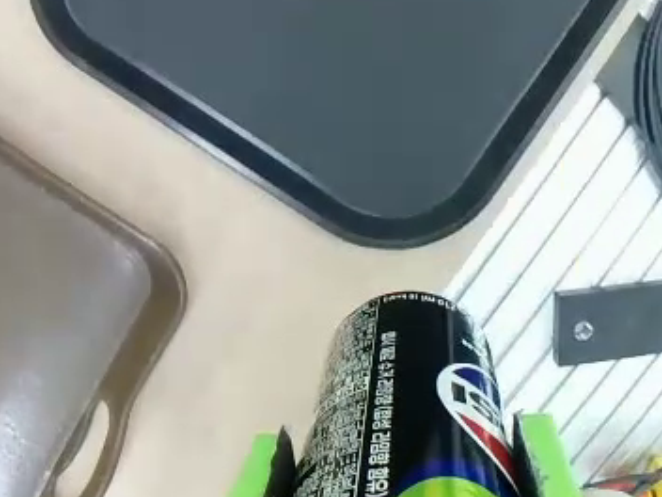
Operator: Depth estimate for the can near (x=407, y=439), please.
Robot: Looks like 4.5 inches.
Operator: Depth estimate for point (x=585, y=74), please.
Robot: Looks like 13.0 inches.
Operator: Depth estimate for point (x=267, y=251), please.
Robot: Looks like 13.8 inches.
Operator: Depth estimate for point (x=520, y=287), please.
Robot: Looks like 20.4 inches.
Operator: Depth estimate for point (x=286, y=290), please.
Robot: Looks like 14.0 inches.
